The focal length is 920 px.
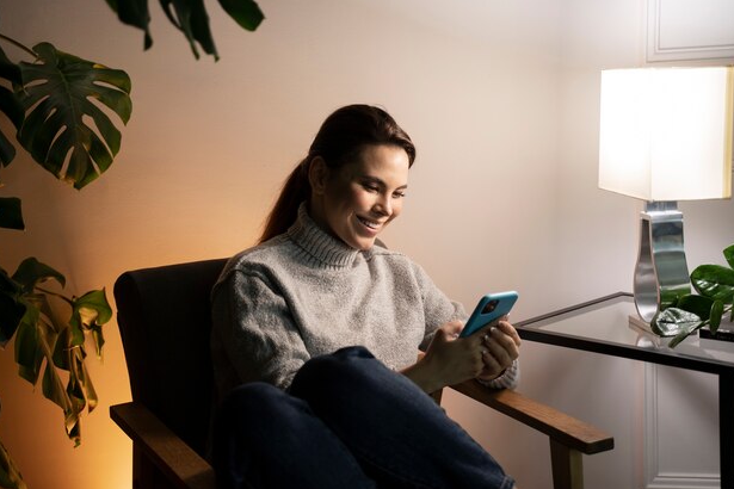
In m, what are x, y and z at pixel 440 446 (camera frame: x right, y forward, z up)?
(0.10, 1.28, -0.28)

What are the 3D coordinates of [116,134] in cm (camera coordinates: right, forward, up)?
(-46, 170, 20)

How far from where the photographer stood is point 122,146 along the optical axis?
6.35 ft

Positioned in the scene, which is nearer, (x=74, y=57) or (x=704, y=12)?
(x=74, y=57)

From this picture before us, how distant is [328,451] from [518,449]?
1508 mm

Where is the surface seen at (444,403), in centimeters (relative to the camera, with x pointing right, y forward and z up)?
(21, 249, -43)

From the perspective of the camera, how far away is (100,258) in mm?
1952

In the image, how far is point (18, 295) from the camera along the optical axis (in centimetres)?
156

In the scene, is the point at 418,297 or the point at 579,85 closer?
the point at 418,297

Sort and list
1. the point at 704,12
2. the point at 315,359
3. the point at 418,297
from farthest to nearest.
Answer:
the point at 704,12
the point at 418,297
the point at 315,359

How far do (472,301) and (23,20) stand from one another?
4.28 ft

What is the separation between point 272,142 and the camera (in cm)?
211

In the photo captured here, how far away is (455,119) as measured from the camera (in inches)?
92.8

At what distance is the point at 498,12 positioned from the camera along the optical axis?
2.36 m

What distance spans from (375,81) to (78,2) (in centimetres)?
71

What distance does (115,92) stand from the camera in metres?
1.70

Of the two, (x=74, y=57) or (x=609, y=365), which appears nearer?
(x=74, y=57)

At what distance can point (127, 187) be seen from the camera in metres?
1.95

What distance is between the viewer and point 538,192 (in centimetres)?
250

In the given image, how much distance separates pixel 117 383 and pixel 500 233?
1069 mm

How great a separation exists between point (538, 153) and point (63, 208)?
1251mm

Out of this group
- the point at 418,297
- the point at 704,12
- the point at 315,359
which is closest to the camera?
the point at 315,359

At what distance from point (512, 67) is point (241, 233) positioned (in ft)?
2.79
